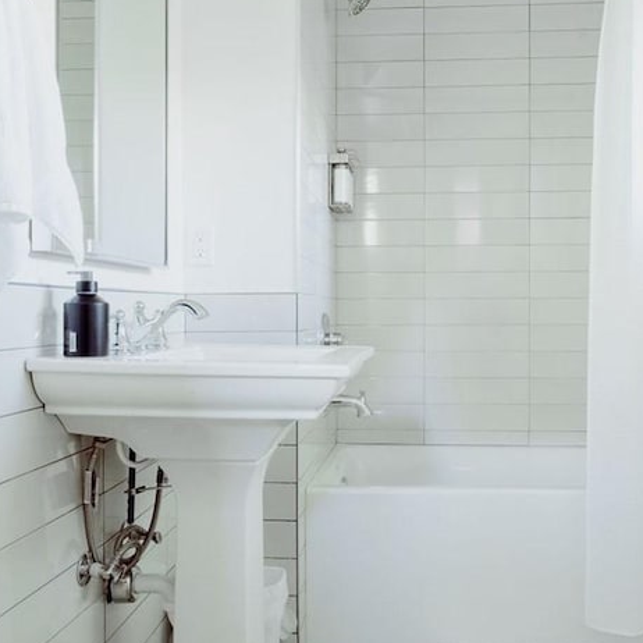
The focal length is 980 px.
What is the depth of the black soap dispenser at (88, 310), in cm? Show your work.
Edges: (86, 272), (86, 358)
True size ≈ 16.2 cm
Size in the image = 358 - 272 = 86 px
Distance = focal length · true size / size in the image = 980 · 16.2 / 86 = 184.6 cm
